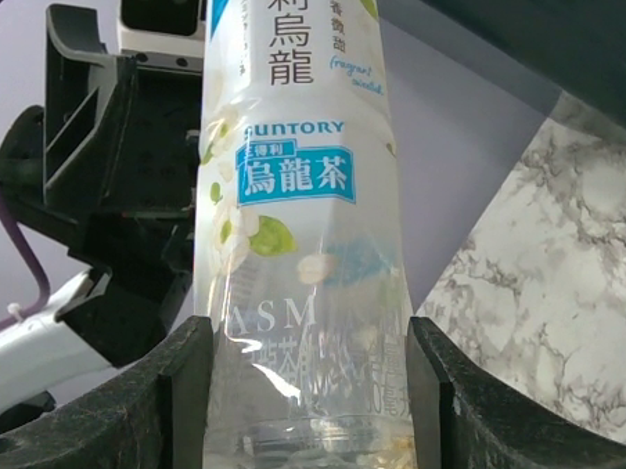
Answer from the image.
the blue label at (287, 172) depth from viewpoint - 0.157 m
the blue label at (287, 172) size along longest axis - 0.030 m
